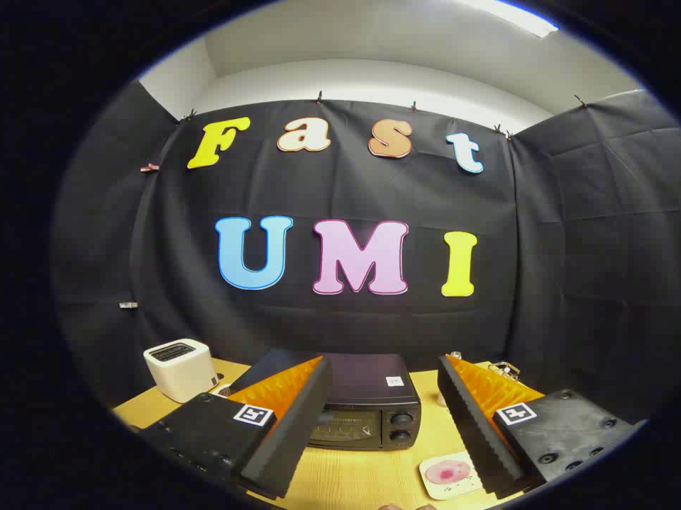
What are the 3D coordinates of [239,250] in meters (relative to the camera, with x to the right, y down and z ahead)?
(-0.391, -0.023, 0.837)

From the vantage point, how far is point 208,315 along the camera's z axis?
79.8cm

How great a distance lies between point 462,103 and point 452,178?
0.693 metres

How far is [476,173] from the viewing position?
0.917 m

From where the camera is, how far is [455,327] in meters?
0.833

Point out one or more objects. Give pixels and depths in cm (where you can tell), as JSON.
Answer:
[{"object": "black toaster oven", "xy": [364, 411], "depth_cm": 26.8}, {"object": "white toaster", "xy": [180, 369]}, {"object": "wooden table", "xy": [357, 479]}]

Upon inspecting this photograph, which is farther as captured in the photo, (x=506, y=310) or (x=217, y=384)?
(x=506, y=310)

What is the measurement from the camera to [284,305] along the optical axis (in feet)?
2.705

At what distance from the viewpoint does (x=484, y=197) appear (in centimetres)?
90.6

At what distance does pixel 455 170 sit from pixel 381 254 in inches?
23.00

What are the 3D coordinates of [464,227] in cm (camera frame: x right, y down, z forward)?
(52.0, -13.9, 87.7)

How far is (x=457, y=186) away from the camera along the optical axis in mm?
903

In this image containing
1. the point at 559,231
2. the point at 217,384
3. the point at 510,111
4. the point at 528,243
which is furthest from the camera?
the point at 510,111

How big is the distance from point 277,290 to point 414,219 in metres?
0.609

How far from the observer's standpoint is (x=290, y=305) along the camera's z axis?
32.51 inches

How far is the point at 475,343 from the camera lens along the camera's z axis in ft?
2.715

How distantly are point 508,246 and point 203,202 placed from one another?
4.530 ft

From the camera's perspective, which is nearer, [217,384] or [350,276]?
[217,384]
